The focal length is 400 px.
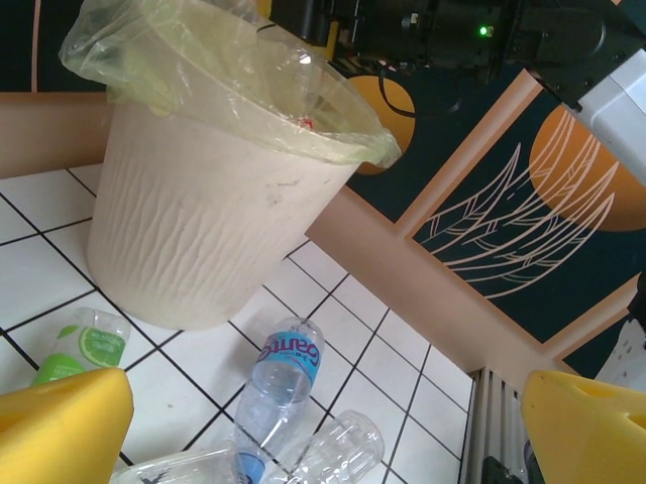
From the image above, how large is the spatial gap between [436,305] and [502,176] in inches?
10.76

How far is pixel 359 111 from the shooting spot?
0.496m

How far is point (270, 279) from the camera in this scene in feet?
2.068

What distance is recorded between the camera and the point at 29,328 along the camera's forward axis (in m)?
0.388

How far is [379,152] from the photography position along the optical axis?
1.243 ft

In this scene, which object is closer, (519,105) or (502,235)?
(519,105)

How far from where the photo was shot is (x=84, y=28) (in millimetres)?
296

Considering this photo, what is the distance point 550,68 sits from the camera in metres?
0.289

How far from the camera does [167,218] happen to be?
1.231ft

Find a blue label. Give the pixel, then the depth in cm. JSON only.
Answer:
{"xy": [289, 351], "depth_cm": 45.1}

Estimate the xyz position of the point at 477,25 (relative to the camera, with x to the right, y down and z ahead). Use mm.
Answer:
(119, -166, 299)

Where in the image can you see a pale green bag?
[201, 49]

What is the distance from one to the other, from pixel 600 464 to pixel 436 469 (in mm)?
542

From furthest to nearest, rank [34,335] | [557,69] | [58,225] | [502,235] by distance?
[502,235]
[58,225]
[34,335]
[557,69]

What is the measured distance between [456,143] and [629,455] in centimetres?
67.4

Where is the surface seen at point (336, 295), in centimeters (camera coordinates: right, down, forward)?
(2.7, 9.0, 69.4)

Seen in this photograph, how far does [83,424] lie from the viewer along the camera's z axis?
77mm

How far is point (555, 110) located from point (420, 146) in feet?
0.694

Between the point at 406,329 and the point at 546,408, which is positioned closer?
the point at 546,408
